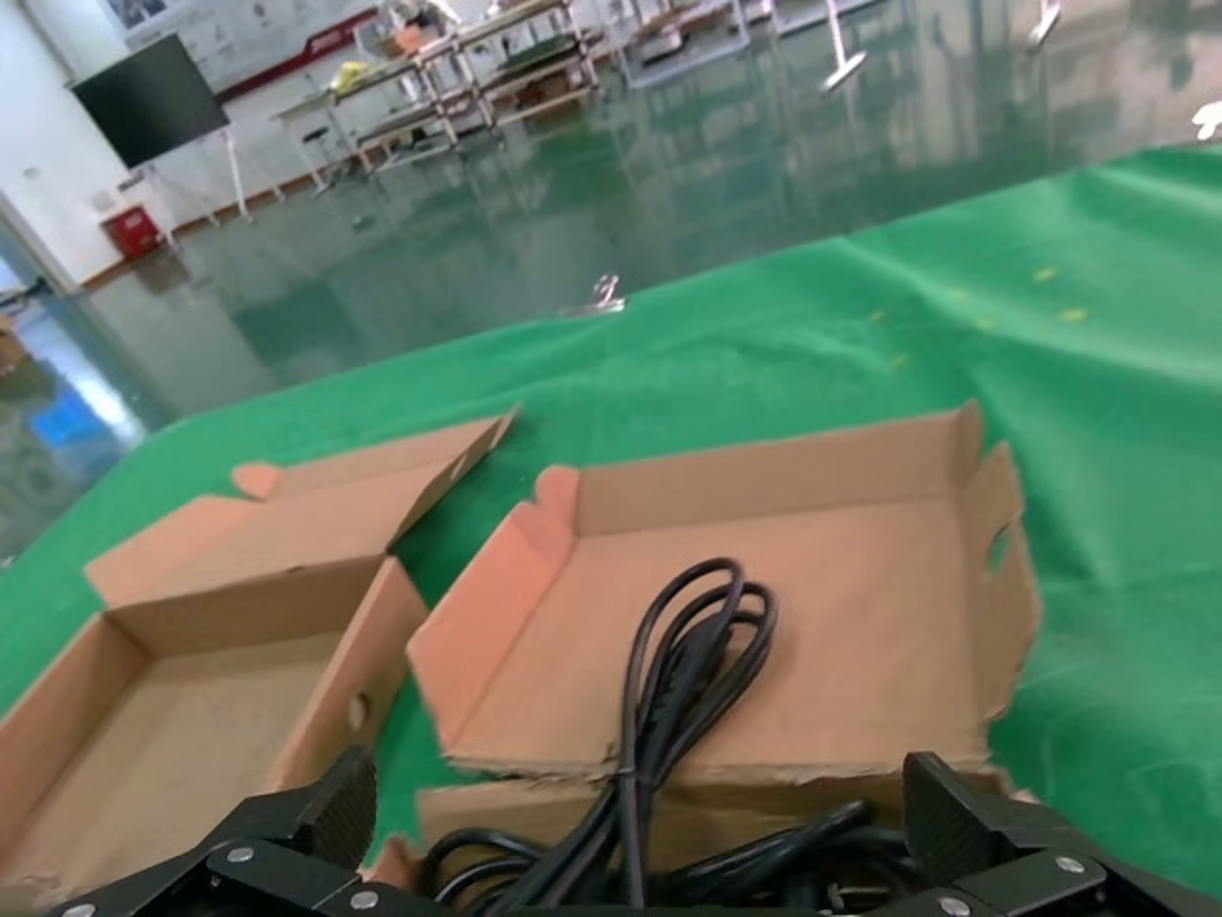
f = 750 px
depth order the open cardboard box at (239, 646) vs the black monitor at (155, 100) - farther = the black monitor
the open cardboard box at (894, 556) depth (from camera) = 35 centimetres
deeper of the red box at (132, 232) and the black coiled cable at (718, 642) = the red box
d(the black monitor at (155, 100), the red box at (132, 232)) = 113 centimetres
